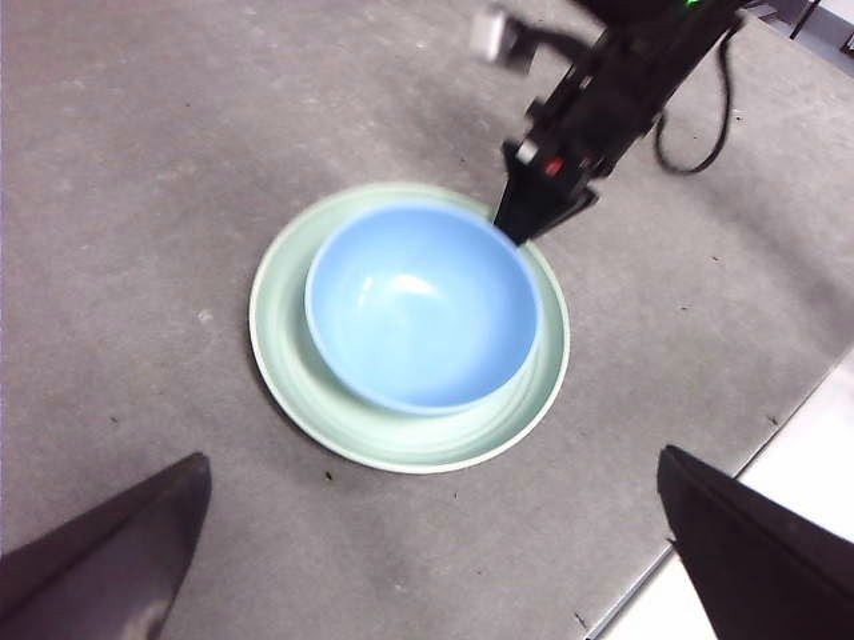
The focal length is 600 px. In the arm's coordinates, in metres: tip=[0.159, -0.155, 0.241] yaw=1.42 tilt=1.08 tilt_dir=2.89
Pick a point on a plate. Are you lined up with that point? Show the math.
Plate: pixel (368, 434)
Going straight down, the gripper lands: below the picture
Offset right in the picture ≈ -0.006 m
Offset up in the picture ≈ 0.130 m
Picture right, in the arm's axes = (cos(yaw), sin(yaw)) = (cos(1.42), sin(1.42)) = (0.150, 0.989)
Picture up, in the arm's axes = (-sin(yaw), cos(yaw)) = (-0.989, 0.150)
Move = offset right × picture right + offset up × picture up = -0.006 × (0.150, 0.989) + 0.130 × (-0.989, 0.150) = (-0.129, 0.014) m
Goal = tip + move = (0.159, -0.155) + (-0.129, 0.014) = (0.030, -0.141) m
Distance to move = √((-0.129)² + 0.014²) = 0.130 m
Lined up (within 0.02 m)? 0.130 ≥ 0.02, so no
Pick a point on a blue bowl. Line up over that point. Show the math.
Blue bowl: pixel (422, 296)
Going straight down, the gripper lands: below the picture
Offset right in the picture ≈ 0.024 m
Offset up in the picture ≈ 0.238 m
Picture right, in the arm's axes = (cos(yaw), sin(yaw)) = (cos(1.42), sin(1.42)) = (0.150, 0.989)
Picture up, in the arm's axes = (-sin(yaw), cos(yaw)) = (-0.989, 0.150)
Move = offset right × picture right + offset up × picture up = 0.024 × (0.150, 0.989) + 0.238 × (-0.989, 0.150) = (-0.232, 0.059) m
Goal = tip + move = (0.159, -0.155) + (-0.232, 0.059) = (-0.073, -0.096) m
Distance to move = √((-0.232)² + 0.059²) = 0.239 m
Already lined up (within 0.02 m)? 0.239 ≥ 0.02, so no
